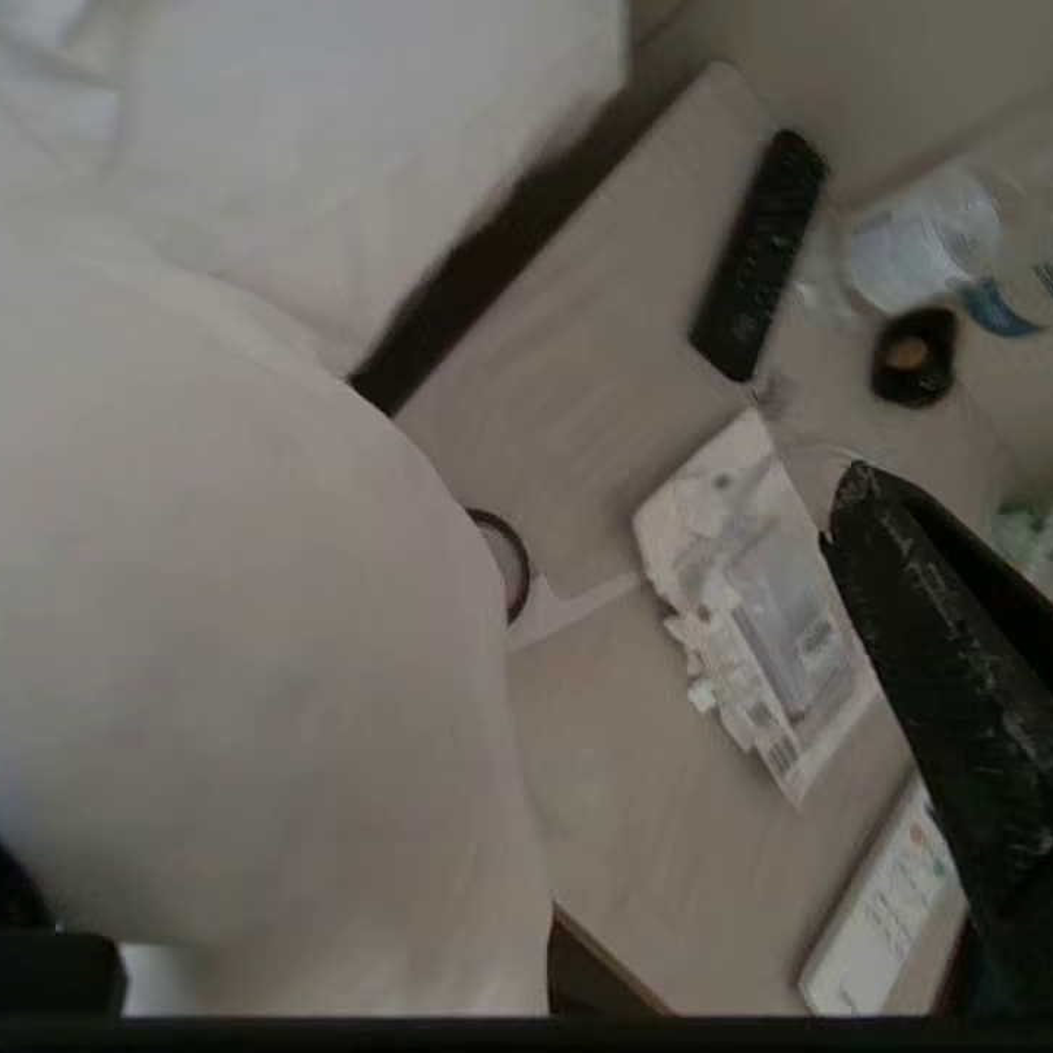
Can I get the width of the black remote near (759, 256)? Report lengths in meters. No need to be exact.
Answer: 0.04 m
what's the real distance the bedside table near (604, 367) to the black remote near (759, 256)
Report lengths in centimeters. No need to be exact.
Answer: 13 cm
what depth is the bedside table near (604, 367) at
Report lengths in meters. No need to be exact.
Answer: 0.48 m
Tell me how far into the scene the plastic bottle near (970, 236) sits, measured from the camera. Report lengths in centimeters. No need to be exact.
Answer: 49 cm
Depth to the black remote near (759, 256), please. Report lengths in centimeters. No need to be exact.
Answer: 54 cm
